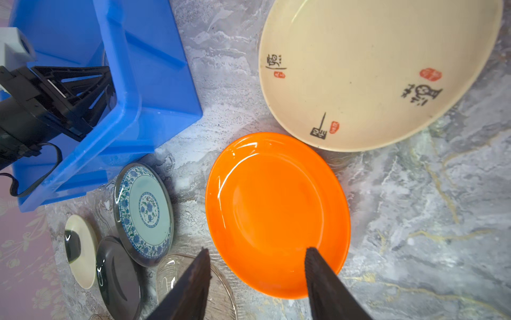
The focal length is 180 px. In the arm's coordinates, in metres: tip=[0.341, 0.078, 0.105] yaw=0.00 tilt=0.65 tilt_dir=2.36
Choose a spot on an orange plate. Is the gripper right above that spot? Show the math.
Orange plate: pixel (277, 210)
Spot straight below the gripper: (299, 211)
Error right in the image ≈ -0.023 m
Error up in the image ≈ -0.003 m
Image right, in the arm's axes = (cos(yaw), sin(yaw)) = (cos(0.00), sin(0.00)) = (1.000, 0.000)
Image up, in the arm's axes = (-sin(yaw), cos(yaw)) = (0.000, 1.000)
Move = error right × image right + error up × image up = -0.023 × (1.000, 0.000) + (-0.003) × (0.000, 1.000) = (-0.023, -0.003) m
New position = tip + move = (0.341, 0.078) + (-0.023, -0.003) = (0.318, 0.075) m
Length of the move = √((-0.023)² + (-0.003)²) = 0.023 m
Lined up (within 0.02 m)? 0.023 ≥ 0.02, so no
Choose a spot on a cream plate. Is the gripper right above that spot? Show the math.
Cream plate: pixel (368, 67)
Spot straight below the gripper: (299, 211)
Error right in the image ≈ 0.054 m
Error up in the image ≈ 0.118 m
Image right, in the arm's axes = (cos(yaw), sin(yaw)) = (cos(0.00), sin(0.00)) = (1.000, 0.000)
Image up, in the arm's axes = (-sin(yaw), cos(yaw)) = (0.000, 1.000)
Move = error right × image right + error up × image up = 0.054 × (1.000, 0.000) + 0.118 × (0.000, 1.000) = (0.054, 0.118) m
New position = tip + move = (0.341, 0.078) + (0.054, 0.118) = (0.395, 0.196) m
Length of the move = √(0.054² + 0.118²) = 0.130 m
Lined up (within 0.02 m)? 0.130 ≥ 0.02, so no
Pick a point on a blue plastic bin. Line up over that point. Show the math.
Blue plastic bin: pixel (73, 30)
Spot straight below the gripper: (299, 211)
Error right in the image ≈ -0.356 m
Error up in the image ≈ 0.234 m
Image right, in the arm's axes = (cos(yaw), sin(yaw)) = (cos(0.00), sin(0.00)) = (1.000, 0.000)
Image up, in the arm's axes = (-sin(yaw), cos(yaw)) = (0.000, 1.000)
Move = error right × image right + error up × image up = -0.356 × (1.000, 0.000) + 0.234 × (0.000, 1.000) = (-0.356, 0.234) m
New position = tip + move = (0.341, 0.078) + (-0.356, 0.234) = (-0.015, 0.312) m
Length of the move = √((-0.356)² + 0.234²) = 0.426 m
Lined up before the move (within 0.02 m)? 0.426 ≥ 0.02, so no
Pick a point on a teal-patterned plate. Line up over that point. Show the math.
Teal-patterned plate: pixel (142, 208)
Spot straight below the gripper: (299, 211)
Error right in the image ≈ -0.260 m
Error up in the image ≈ -0.035 m
Image right, in the arm's axes = (cos(yaw), sin(yaw)) = (cos(0.00), sin(0.00)) = (1.000, 0.000)
Image up, in the arm's axes = (-sin(yaw), cos(yaw)) = (0.000, 1.000)
Move = error right × image right + error up × image up = -0.260 × (1.000, 0.000) + (-0.035) × (0.000, 1.000) = (-0.260, -0.035) m
New position = tip + move = (0.341, 0.078) + (-0.260, -0.035) = (0.081, 0.043) m
Length of the move = √((-0.260)² + (-0.035)²) = 0.262 m
Lined up before the move (within 0.02 m)? 0.262 ≥ 0.02, so no
